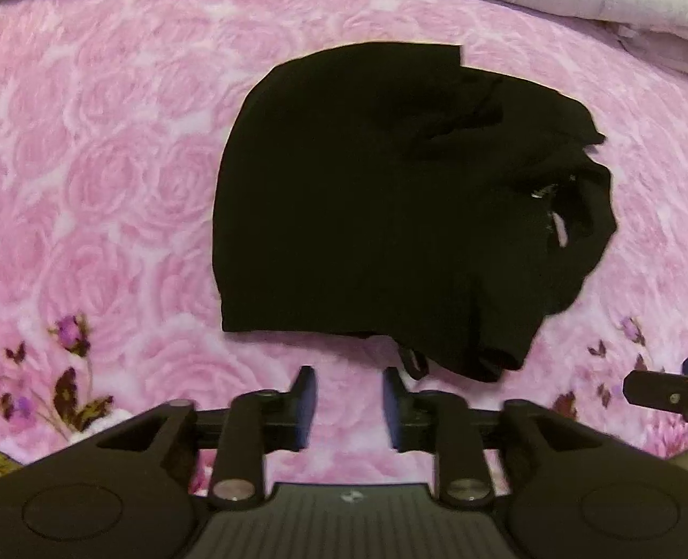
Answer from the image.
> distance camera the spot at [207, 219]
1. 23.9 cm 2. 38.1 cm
2
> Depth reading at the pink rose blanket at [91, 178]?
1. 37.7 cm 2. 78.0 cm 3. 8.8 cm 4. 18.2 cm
1
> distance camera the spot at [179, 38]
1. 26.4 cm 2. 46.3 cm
2
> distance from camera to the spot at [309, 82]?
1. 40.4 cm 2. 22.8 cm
1
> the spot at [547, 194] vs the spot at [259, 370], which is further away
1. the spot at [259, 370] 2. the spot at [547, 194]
2
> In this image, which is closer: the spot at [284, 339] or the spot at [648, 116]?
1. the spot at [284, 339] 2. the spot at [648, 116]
1
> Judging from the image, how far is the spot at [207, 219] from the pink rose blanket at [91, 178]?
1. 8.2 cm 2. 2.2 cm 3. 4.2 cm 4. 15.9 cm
4
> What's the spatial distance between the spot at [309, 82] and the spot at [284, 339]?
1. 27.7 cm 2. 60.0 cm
1
